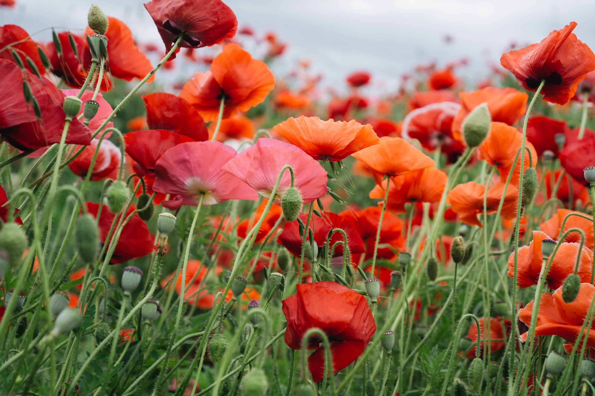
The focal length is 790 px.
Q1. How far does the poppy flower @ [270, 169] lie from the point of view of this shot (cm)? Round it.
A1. 47 centimetres or so.

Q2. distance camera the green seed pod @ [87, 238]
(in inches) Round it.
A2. About 15 inches.

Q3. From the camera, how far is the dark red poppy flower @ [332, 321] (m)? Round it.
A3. I'd say 0.44 metres.

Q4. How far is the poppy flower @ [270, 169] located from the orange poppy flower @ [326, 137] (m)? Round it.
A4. About 0.04 metres.

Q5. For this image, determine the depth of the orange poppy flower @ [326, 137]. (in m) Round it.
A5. About 0.49 metres.

